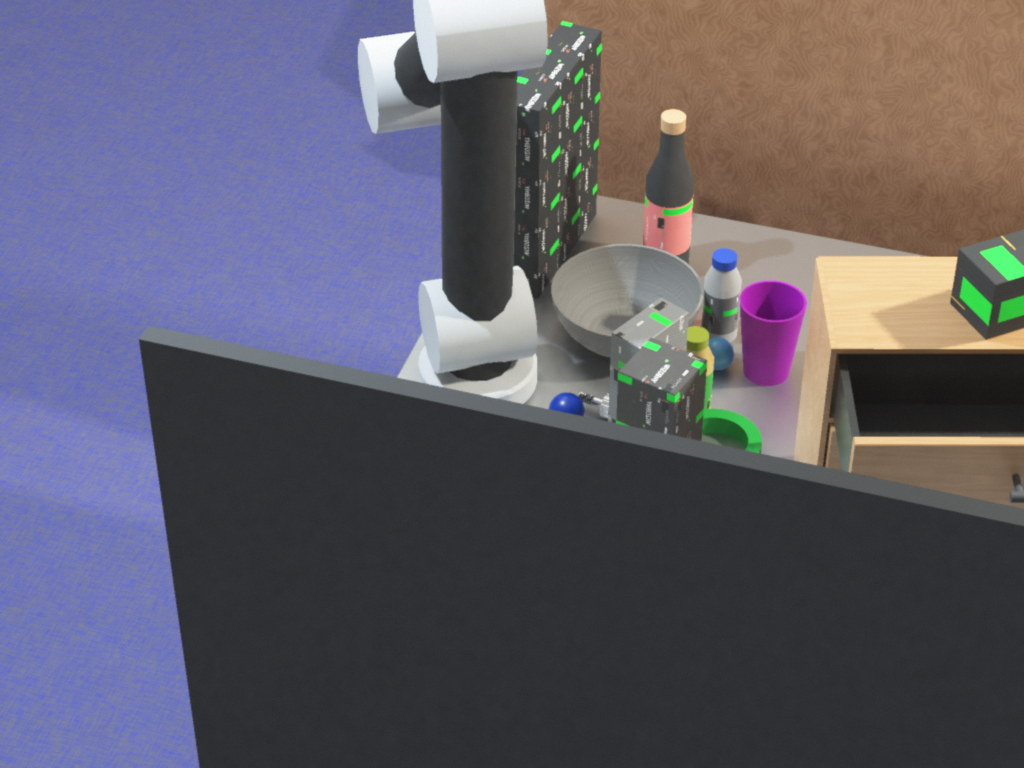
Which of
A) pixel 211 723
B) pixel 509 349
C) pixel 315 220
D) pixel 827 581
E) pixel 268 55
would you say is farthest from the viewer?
pixel 268 55

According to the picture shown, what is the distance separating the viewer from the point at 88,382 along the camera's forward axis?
398.2cm

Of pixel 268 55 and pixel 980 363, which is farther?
pixel 268 55

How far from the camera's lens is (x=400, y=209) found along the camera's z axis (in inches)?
172.58

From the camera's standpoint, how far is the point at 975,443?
217.0 cm

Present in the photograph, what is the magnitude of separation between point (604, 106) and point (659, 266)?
36.5 cm

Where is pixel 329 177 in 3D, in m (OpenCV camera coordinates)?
(-0.368, -0.417, 4.467)

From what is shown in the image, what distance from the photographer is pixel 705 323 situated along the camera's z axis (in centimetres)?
272.1

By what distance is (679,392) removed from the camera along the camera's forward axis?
2373mm

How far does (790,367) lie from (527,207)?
14.77 inches

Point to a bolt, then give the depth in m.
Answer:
[596, 402], 2.619 m

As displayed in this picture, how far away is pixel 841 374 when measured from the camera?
227.4 centimetres

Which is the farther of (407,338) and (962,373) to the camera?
(407,338)

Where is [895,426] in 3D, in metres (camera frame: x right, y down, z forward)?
(0.401, 0.044, 2.315)

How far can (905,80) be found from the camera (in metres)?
2.867

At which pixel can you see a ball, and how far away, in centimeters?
(721, 352), 266.5 centimeters

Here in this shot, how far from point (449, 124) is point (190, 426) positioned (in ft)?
1.814

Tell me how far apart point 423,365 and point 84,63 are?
239.4 centimetres

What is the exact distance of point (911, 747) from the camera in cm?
195.8
